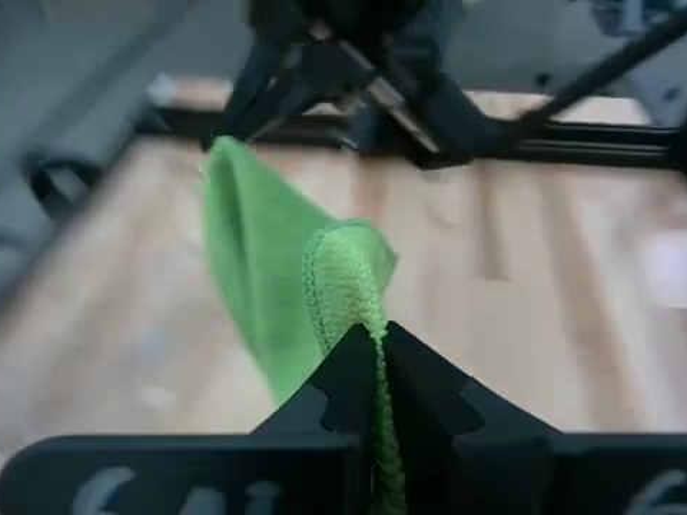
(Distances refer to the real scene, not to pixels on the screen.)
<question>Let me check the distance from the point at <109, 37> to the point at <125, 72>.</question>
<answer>0.62 m</answer>
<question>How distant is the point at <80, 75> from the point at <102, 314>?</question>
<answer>2.84 m</answer>
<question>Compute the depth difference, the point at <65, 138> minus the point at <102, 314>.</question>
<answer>1.75 m</answer>
